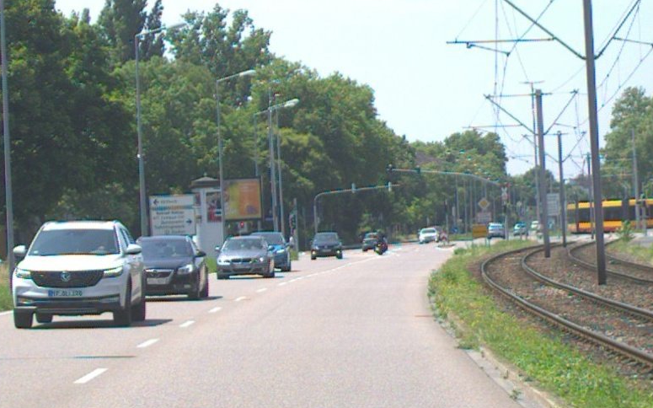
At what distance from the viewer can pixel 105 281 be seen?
47.9 metres

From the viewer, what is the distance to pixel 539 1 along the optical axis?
6950cm

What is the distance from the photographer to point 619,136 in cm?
6938

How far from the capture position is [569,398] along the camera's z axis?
2463cm

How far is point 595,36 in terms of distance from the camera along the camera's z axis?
69.4 m
